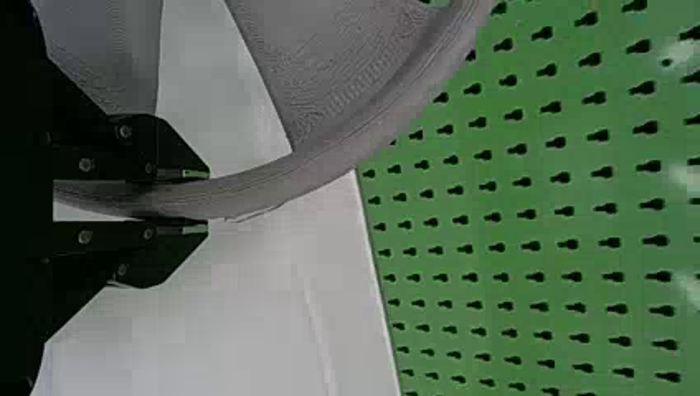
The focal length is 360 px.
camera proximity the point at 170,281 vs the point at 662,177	point at 170,281
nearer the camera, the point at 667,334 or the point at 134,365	point at 134,365
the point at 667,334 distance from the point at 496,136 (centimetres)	35
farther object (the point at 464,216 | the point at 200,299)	point at 464,216
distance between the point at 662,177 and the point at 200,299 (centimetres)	56
